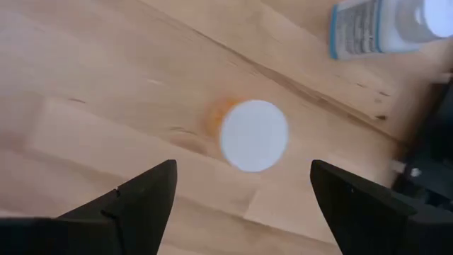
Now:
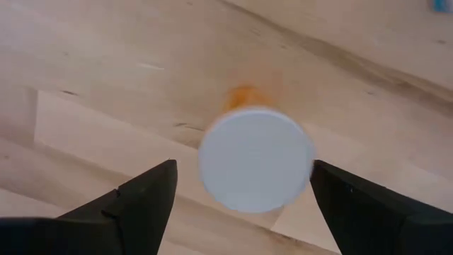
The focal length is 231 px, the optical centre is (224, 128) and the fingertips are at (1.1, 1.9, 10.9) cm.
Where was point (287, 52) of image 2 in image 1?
[254, 77]
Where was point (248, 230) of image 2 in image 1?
[225, 220]
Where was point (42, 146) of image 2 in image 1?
[38, 152]
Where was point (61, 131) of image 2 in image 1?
[62, 136]
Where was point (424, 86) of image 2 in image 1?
[332, 102]
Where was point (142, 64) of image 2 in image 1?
[146, 80]
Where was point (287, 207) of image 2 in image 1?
[258, 192]
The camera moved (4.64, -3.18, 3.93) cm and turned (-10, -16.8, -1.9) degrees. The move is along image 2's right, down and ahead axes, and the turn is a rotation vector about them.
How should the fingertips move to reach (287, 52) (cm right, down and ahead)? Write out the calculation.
Same point in image 1: (254, 77)
Lens distortion: small
Without the rotation = (254, 77) rotated by (10, 16.8, 1.9) degrees = (335, 28)
Parallax in x = 335 − 287 = 48 px
Pixels from centre = 335 − 224 = 111 px
Depth = (focal length × move right − pixels from centre × move ahead) / parallax = (231 × 4.64 − 111 × 3.93) / 48 = (1071.84 − 436.23) / 48 = 635.61 / 48 = 13.2 cm
Right of the camera = (x − centre x) × depth / focal length = (287 − 224) × 13.2 / 231 = 3.6 cm
Down from the camera = (y − centre y) × depth / focal length = (52 − 128) × 13.2 / 231 = -4.3 cm
From the fingertips = (right, down, depth) − fingertips = (3.6, -4.3, 13.2) − (1.1, 1.9, 10.9) = (2.5, -6.2, 2.3) cm
Would closing now pinch that exact spot? no
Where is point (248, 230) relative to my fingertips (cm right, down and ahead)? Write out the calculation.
Same point in image 1: (225, 220)
Lens distortion: small
Without the rotation = (225, 220) rotated by (10, 16.8, 1.9) degrees = (291, 180)
Parallax in y = 180 − 230 = -50 px
Pixels from centre = 180 − 128 = 52 px
Depth = (focal length × move down − pixels from centre × move ahead) / parallax = (231 × (-3.18) − 52 × 3.93) / (-50) = (-734.58 − 204.36) / (-50) = -938.94 / (-50) = 18.8 cm
Right of the camera = (x − centre x) × depth / focal length = (248 − 224) × 18.8 / 231 = 2.0 cm
Down from the camera = (y − centre y) × depth / focal length = (230 − 128) × 18.8 / 231 = 8.3 cm
From the fingertips = (right, down, depth) − fingertips = (2.0, 8.3, 18.8) − (1.1, 1.9, 10.9) = (0.9, 6.4, 7.9) cm
Would closing now pinch that exact spot? no
